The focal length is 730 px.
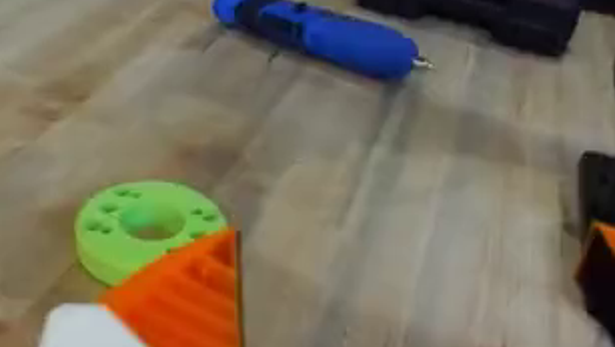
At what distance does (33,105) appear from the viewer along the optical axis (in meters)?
0.547

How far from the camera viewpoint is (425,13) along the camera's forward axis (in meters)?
0.831

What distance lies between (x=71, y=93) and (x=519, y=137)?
37.0cm

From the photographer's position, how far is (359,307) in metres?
0.417

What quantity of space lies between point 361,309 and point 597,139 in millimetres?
332

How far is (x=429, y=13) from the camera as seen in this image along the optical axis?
2.724 ft

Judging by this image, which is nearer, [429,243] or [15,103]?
[429,243]

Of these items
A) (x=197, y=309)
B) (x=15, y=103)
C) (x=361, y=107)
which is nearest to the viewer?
(x=197, y=309)

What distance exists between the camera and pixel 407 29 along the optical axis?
79.6 cm

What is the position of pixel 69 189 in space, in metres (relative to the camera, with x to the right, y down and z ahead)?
(-0.156, 0.010, 0.466)

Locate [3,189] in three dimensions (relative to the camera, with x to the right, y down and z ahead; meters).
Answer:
(-0.196, 0.010, 0.454)

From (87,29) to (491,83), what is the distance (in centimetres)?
38.4

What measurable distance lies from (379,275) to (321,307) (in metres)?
0.050

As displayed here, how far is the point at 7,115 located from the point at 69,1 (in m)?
0.242

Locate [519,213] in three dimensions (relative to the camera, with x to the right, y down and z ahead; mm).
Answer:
(149, 29, 528)

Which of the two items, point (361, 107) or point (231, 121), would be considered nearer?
point (231, 121)

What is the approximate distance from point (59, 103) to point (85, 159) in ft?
0.272

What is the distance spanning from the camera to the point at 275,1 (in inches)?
27.97

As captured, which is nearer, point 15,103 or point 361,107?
point 15,103

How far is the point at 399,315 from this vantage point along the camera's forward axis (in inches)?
16.38

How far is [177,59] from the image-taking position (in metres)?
0.653

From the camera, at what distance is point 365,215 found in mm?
495

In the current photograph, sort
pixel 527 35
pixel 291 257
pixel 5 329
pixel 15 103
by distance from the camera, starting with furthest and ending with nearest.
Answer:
pixel 527 35
pixel 15 103
pixel 291 257
pixel 5 329
